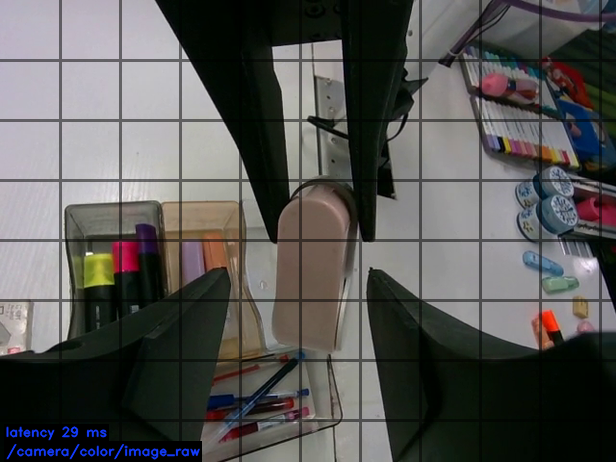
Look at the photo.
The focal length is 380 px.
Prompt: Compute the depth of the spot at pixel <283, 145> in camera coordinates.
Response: 0.140 meters

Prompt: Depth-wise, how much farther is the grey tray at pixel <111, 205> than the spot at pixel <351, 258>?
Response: 0.209 meters

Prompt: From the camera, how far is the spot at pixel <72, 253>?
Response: 0.336 meters

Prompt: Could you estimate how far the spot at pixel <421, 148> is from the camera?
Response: 0.654 meters

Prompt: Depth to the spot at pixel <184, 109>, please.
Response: 0.494 meters

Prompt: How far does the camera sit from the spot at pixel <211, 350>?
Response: 0.128 meters

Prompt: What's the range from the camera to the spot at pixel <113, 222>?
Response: 0.378 meters

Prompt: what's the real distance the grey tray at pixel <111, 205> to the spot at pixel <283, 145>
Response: 0.271 meters

